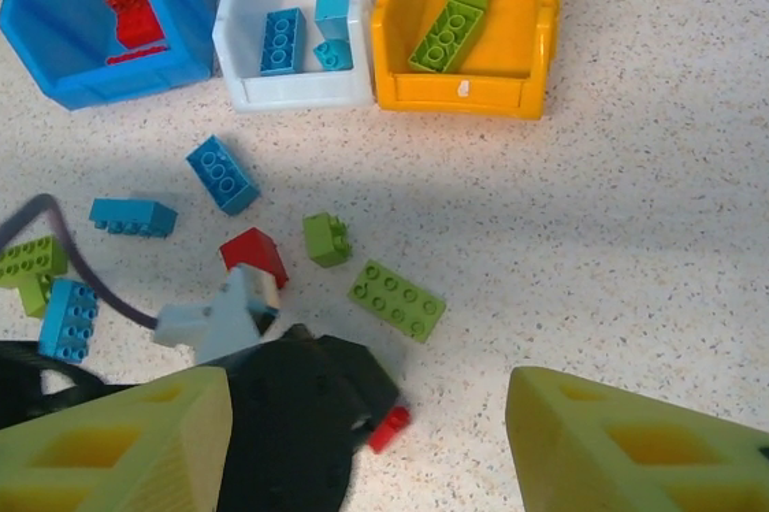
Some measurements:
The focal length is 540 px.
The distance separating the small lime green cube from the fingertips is 28.7 cm.
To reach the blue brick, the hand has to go left.
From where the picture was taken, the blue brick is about 43.5 cm away.
